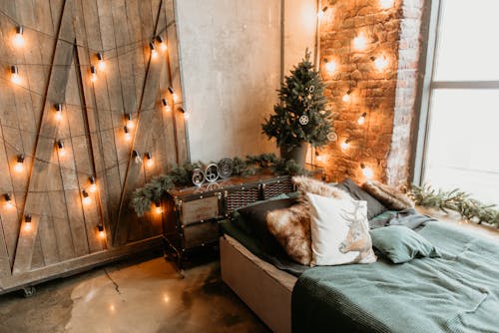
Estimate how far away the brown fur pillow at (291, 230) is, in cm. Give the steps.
Edge pixels: (301, 203), (301, 264)
Actual span ≈ 37.8 cm
Span in the image = 264 − 203 = 61 px
Focal length ≈ 330 px
Depth = focal length × actual span / span in the image = 330 × 37.8 / 61 = 204.5 cm
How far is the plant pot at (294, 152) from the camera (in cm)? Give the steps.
Edge pixels: (279, 147), (309, 147)
Actual span ≈ 29.4 cm
Span in the image = 309 − 279 = 30 px
Depth = focal length × actual span / span in the image = 330 × 29.4 / 30 = 323.4 cm
